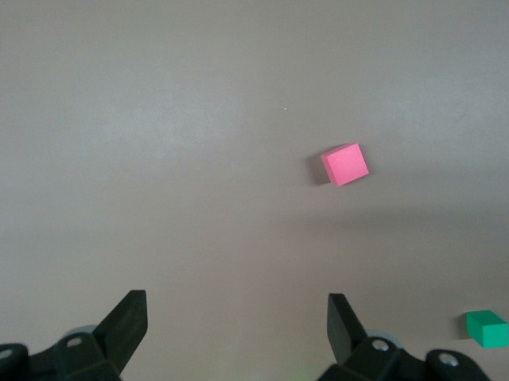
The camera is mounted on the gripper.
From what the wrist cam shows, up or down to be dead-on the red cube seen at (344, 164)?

up

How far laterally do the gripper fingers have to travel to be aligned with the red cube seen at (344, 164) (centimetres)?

16.5 centimetres to the right

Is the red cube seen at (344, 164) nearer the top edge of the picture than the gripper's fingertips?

yes

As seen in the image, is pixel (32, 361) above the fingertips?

no

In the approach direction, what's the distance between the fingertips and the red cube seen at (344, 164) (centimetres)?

about 39.1 centimetres

